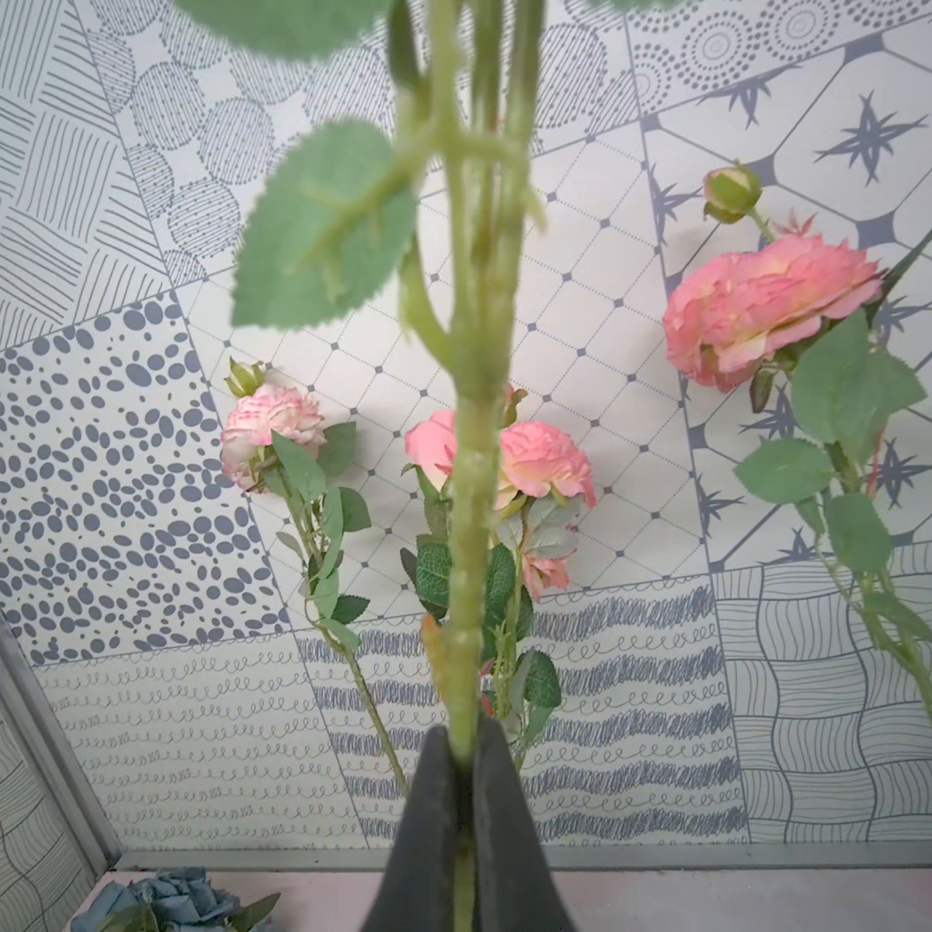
Measured end to end, the pink flower seen at (753, 302) is approximately 0.105 meters.
From where the picture was taken, the pink flower seen at (753, 302) is about 0.237 meters away.
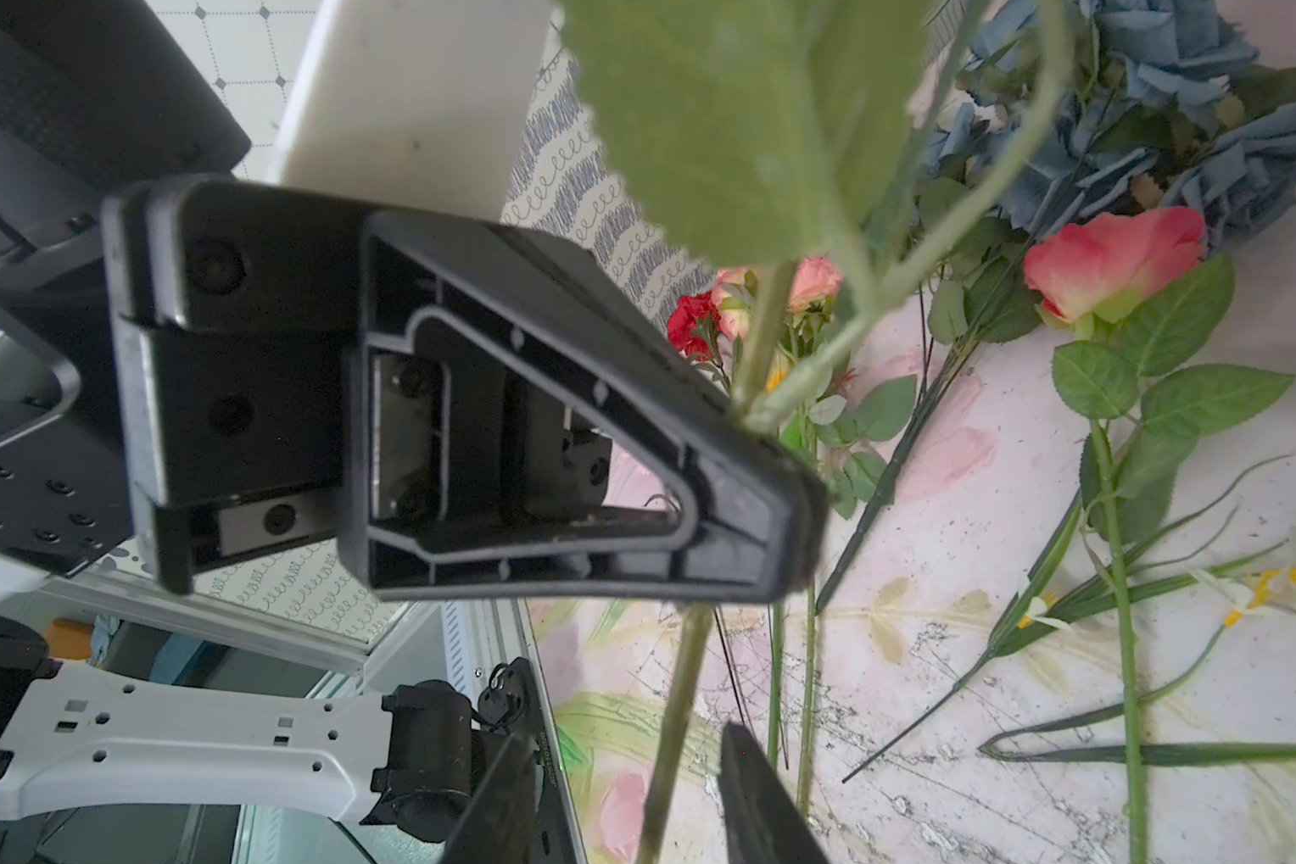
From where the picture was taken, the pink rose seen at (1105, 264) is about 0.304 meters away.
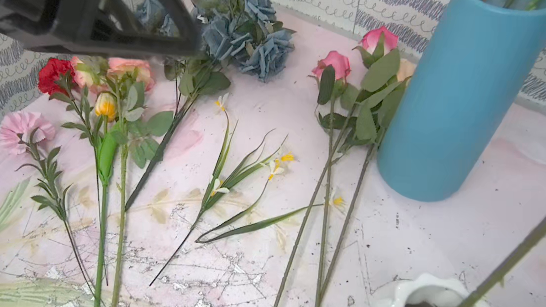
From where the picture was taken, the pink bloom seen at (17, 126) is about 0.489 meters away.
